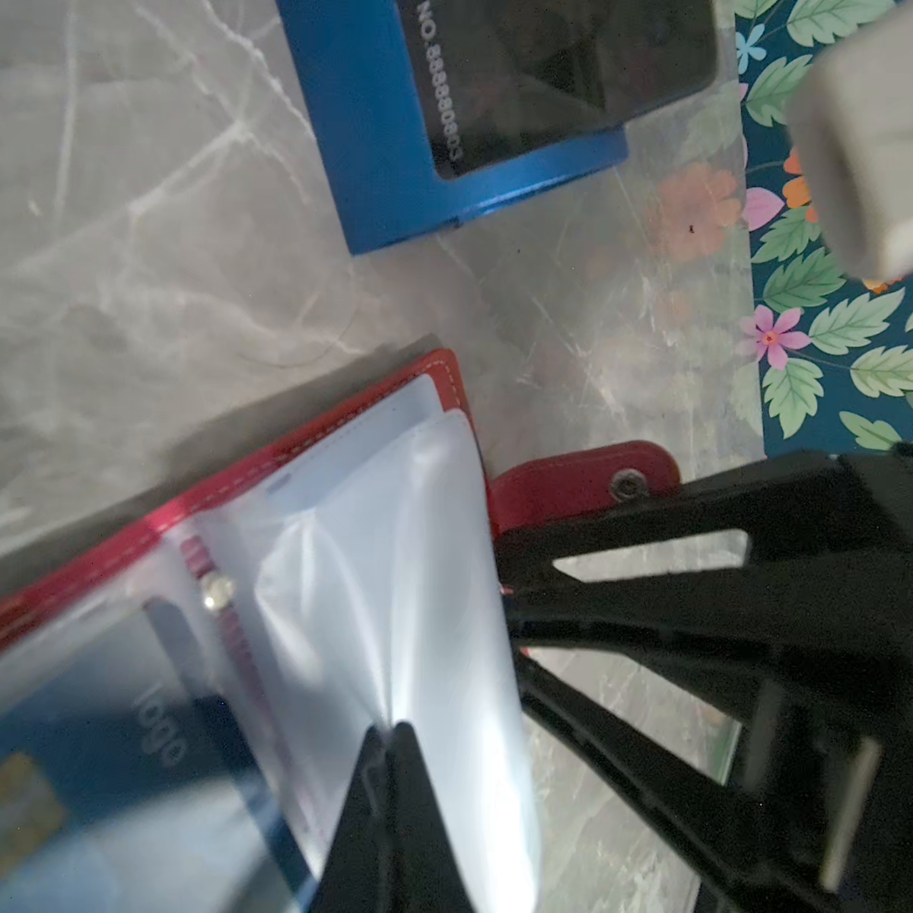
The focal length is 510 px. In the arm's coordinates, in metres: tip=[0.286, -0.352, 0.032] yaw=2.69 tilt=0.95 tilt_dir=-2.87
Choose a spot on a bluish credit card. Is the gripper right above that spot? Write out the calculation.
Bluish credit card: at (10, 789)
Spot straight below the gripper: (339, 719)
Offset right in the picture: about -0.058 m
Offset up in the picture: about 0.009 m (as if seen from straight overhead; perspective puts the point's pixel below the landing spot)
Picture right, in the arm's axes = (cos(yaw), sin(yaw)) = (cos(2.69), sin(2.69)) = (-0.900, 0.436)
Picture up, in the arm's axes = (-sin(yaw), cos(yaw)) = (-0.436, -0.900)
Move = offset right * picture right + offset up * picture up = -0.058 * (-0.900, 0.436) + 0.009 * (-0.436, -0.900) = (0.048, -0.033) m
New position = tip + move = (0.286, -0.352) + (0.048, -0.033) = (0.334, -0.385) m
Length of the move = sqrt(0.048^2 + (-0.033)^2) = 0.058 m
Lined up (within 0.02 m)? 0.058 >= 0.02, so no
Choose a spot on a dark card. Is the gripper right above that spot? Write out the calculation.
Dark card: at (546, 70)
Spot straight below the gripper: (339, 719)
Offset right in the picture: about 0.011 m
Offset up in the picture: about 0.119 m
Picture right, in the arm's axes = (cos(yaw), sin(yaw)) = (cos(2.69), sin(2.69)) = (-0.900, 0.436)
Picture up, in the arm's axes = (-sin(yaw), cos(yaw)) = (-0.436, -0.900)
Move = offset right * picture right + offset up * picture up = 0.011 * (-0.900, 0.436) + 0.119 * (-0.436, -0.900) = (-0.062, -0.102) m
New position = tip + move = (0.286, -0.352) + (-0.062, -0.102) = (0.224, -0.454) m
Length of the move = sqrt((-0.062)^2 + (-0.102)^2) = 0.119 m
Lined up (within 0.02 m)? 0.119 >= 0.02, so no
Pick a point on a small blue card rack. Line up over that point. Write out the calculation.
Small blue card rack: at (451, 119)
Spot straight below the gripper: (339, 719)
Offset right in the picture: about 0.000 m
Offset up in the picture: about 0.110 m
Picture right, in the arm's axes = (cos(yaw), sin(yaw)) = (cos(2.69), sin(2.69)) = (-0.900, 0.436)
Picture up, in the arm's axes = (-sin(yaw), cos(yaw)) = (-0.436, -0.900)
Move = offset right * picture right + offset up * picture up = 0.000 * (-0.900, 0.436) + 0.110 * (-0.436, -0.900) = (-0.048, -0.099) m
New position = tip + move = (0.286, -0.352) + (-0.048, -0.099) = (0.238, -0.451) m
Length of the move = sqrt((-0.048)^2 + (-0.099)^2) = 0.110 m
Already lined up (within 0.02 m)? 0.110 >= 0.02, so no
